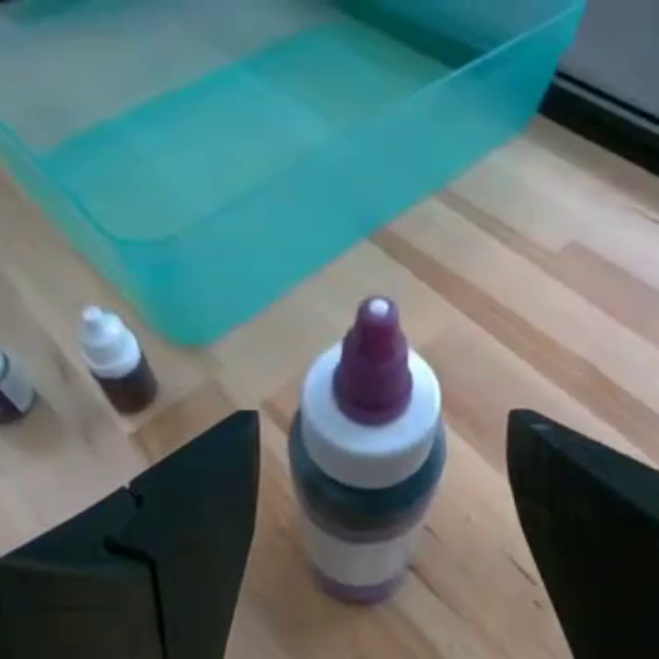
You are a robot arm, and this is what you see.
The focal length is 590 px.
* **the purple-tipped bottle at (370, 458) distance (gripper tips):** 6 mm
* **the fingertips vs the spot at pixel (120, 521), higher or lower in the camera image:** higher
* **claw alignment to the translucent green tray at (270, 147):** 45 mm left / 36 mm up
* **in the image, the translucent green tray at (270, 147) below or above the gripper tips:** above
